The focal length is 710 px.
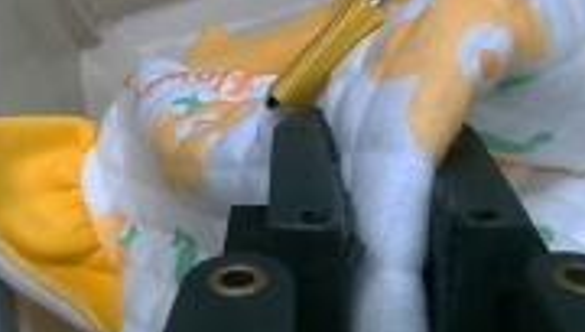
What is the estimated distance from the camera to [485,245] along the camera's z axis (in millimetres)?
78

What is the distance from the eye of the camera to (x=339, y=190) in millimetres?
88

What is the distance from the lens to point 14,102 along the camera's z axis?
0.225 meters

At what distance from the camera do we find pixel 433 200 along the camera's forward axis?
88 millimetres

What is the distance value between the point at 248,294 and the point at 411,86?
3.6cm

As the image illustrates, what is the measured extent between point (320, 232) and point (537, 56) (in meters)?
0.045

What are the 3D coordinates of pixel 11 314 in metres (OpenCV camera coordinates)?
(-0.070, 0.037, 0.178)

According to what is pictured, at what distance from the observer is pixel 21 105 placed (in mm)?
228

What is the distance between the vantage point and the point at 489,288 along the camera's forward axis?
0.079 m

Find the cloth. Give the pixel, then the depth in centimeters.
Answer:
[511,43], 9.4 centimeters

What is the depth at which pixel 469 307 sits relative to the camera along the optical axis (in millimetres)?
80

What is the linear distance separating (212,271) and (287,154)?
1.01 inches

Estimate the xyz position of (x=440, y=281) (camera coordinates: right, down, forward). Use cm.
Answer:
(1.7, 1.3, 8.4)

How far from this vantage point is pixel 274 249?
0.079m
